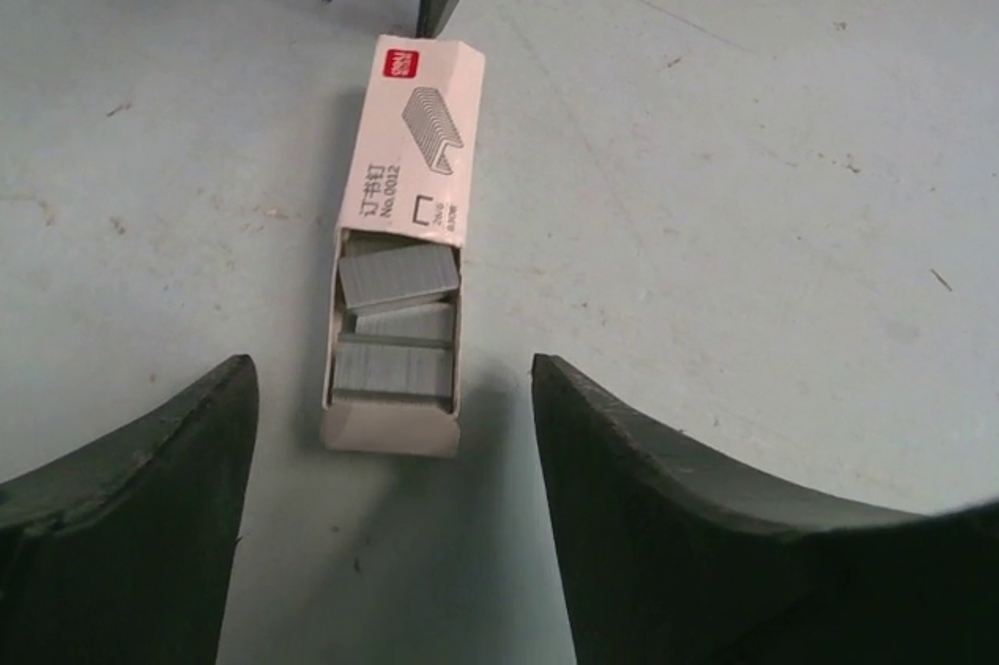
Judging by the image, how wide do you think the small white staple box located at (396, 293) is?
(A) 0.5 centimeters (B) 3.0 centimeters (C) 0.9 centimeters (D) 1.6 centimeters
B
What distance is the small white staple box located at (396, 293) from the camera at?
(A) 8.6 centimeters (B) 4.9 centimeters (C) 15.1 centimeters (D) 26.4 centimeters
C
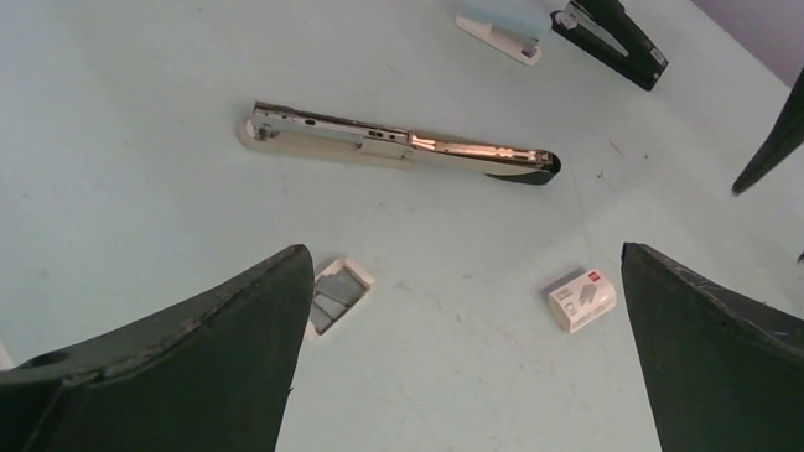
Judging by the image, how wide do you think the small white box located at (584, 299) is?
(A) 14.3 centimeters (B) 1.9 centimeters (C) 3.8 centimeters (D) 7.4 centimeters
C
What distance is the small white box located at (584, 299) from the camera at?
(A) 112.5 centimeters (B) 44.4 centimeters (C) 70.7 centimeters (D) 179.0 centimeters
B
